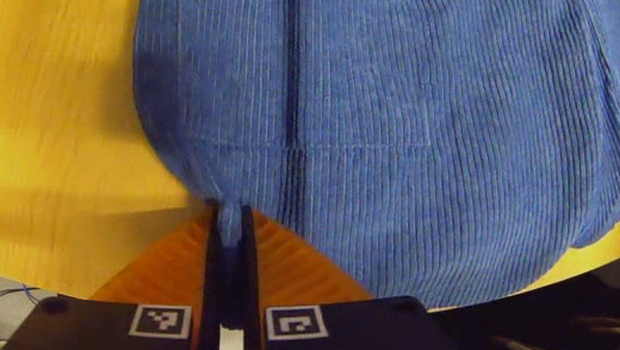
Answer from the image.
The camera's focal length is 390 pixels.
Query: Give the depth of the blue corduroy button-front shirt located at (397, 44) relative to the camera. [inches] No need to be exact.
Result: 6 in
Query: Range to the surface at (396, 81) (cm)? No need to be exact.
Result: 15 cm
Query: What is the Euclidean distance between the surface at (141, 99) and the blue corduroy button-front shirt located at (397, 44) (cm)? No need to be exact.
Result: 11 cm
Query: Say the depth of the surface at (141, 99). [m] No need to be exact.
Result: 0.14 m
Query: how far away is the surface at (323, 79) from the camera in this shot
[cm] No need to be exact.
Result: 14 cm
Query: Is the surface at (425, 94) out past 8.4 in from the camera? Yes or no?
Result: no
